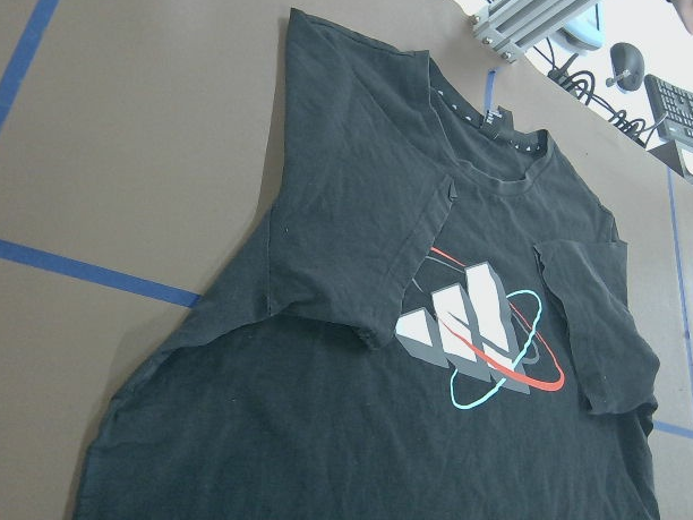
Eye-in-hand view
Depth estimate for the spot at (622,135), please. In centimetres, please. about 74.5 cm
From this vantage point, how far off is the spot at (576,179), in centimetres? about 63.5 cm
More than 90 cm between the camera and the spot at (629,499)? no
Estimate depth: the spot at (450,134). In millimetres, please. about 527 mm
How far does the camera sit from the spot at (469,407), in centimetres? about 44.6 cm
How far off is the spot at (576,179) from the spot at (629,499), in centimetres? about 35.7 cm
